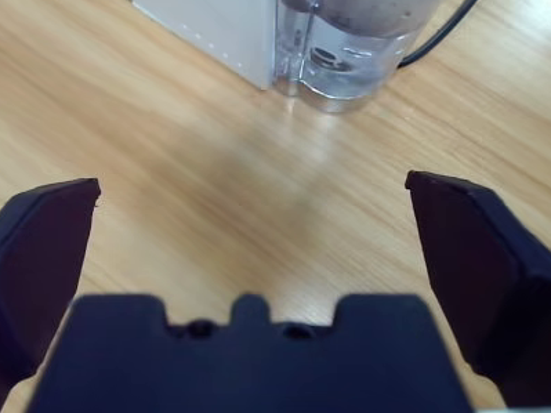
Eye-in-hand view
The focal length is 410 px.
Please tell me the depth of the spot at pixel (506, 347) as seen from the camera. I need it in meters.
0.084m
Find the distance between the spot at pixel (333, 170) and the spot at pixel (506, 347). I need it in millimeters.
212mm
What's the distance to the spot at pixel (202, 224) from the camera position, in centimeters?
28.3cm
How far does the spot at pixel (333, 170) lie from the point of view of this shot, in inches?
11.4in
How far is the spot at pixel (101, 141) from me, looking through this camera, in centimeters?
29.0cm
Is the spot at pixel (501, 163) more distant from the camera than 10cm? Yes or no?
yes
